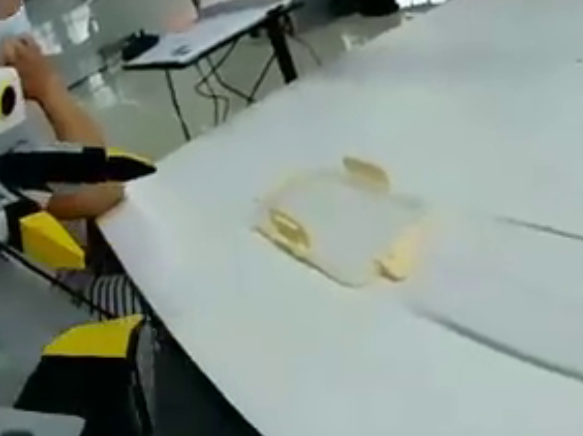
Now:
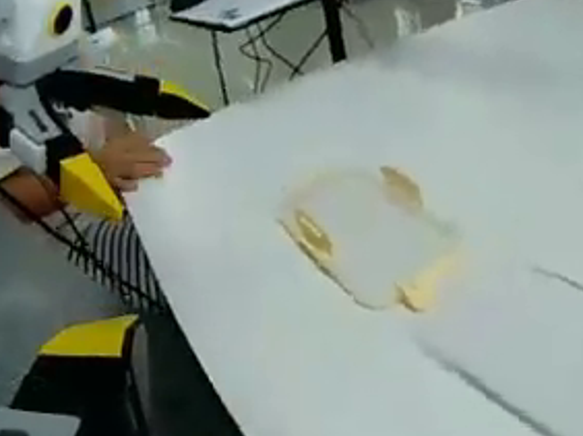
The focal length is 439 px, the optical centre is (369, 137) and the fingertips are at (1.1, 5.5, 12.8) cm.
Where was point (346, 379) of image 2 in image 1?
[340, 352]
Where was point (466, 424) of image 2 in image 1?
[463, 371]
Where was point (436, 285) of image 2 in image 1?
[412, 252]
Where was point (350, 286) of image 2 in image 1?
[329, 269]
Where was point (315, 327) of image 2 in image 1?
[302, 312]
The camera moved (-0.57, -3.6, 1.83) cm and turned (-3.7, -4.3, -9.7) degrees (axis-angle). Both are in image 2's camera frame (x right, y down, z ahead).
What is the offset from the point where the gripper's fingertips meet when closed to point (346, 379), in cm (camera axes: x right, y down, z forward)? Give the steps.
Same point in image 1: (340, 352)
Lens distortion: too large to triangulate
Depth by eye ≈ 25.2 cm
Right of the camera ≈ -1.5 cm
Down from the camera ≈ 15.6 cm
From the fingertips = (right, down, depth) - fingertips = (-1.5, 15.6, 25.2) - (1.1, 5.5, 12.8) = (-2.6, 10.1, 12.4) cm
If I closed now, would that point be between the fingertips? no
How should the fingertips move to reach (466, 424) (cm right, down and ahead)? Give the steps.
Same point in image 1: (463, 371)
Lens distortion: too large to triangulate
Depth by eye ≈ 21.2 cm
Right of the camera ≈ 5.6 cm
Down from the camera ≈ 16.8 cm
From the fingertips = (right, down, depth) - fingertips = (5.6, 16.8, 21.2) - (1.1, 5.5, 12.8) = (4.5, 11.3, 8.4) cm
If I closed now, would that point be between the fingertips? no
